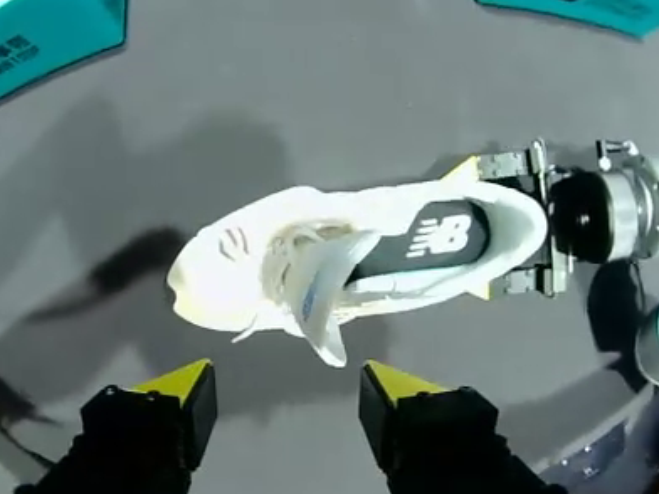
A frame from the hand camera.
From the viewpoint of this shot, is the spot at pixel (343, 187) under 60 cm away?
Yes.
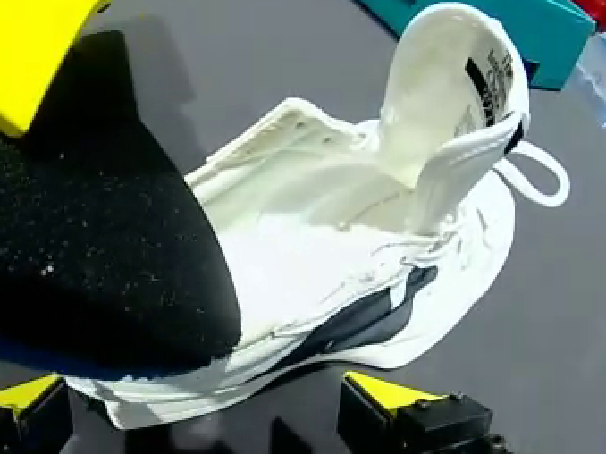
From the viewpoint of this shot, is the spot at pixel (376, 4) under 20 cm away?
No.
